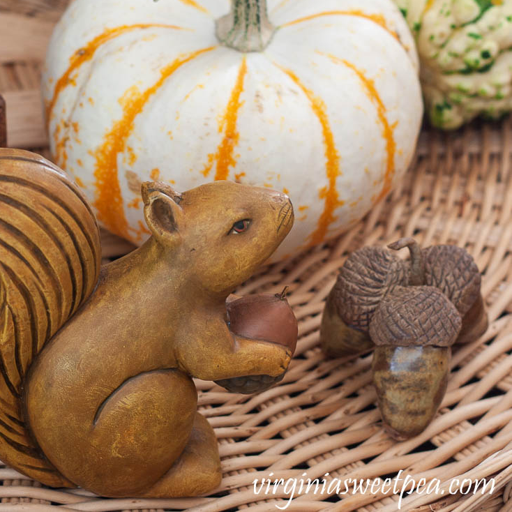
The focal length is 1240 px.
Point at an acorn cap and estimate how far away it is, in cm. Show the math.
Pixel: (416, 319)
Opposite edges: (370, 321), (460, 316)
Apparent size = sqrt((460 - 370)^2 + (321 - 316)^2) = 90 px
True size ≈ 3.0 cm
Distance = focal length * true size / apparent size = 1240 * 3.0 / 90 = 41.3 cm
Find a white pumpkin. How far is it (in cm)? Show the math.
Pixel: (231, 80)
Opposite edges: (47, 58), (421, 102)
Apparent size = sqrt((421 - 47)^2 + (102 - 58)^2) = 377 px
True size ≈ 13.9 cm
Distance = focal length * true size / apparent size = 1240 * 13.9 / 377 = 45.7 cm
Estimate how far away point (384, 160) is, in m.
0.469
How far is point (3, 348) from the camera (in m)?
0.350
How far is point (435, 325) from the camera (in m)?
0.403
